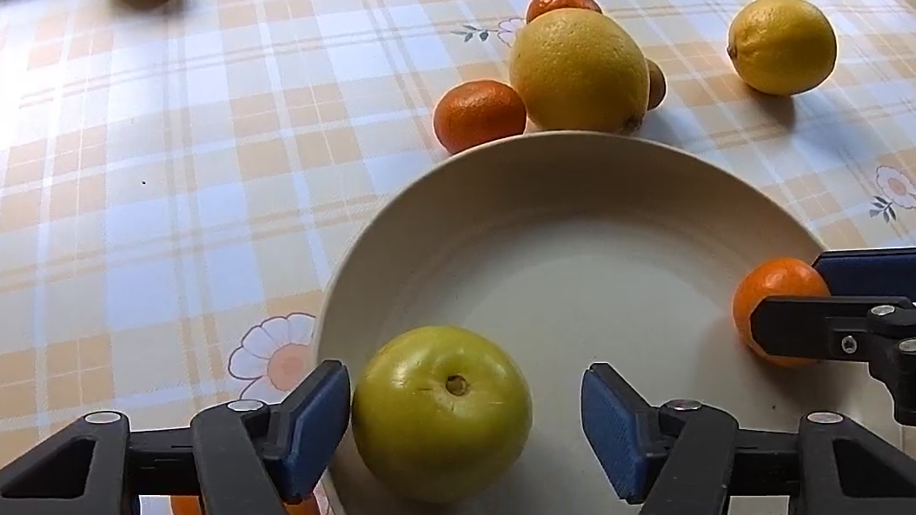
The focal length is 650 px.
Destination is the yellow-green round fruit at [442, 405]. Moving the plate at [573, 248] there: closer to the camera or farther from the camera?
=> closer
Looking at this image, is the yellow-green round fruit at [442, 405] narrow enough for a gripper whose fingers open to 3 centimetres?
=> nope
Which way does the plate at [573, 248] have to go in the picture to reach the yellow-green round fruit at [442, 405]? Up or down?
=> down
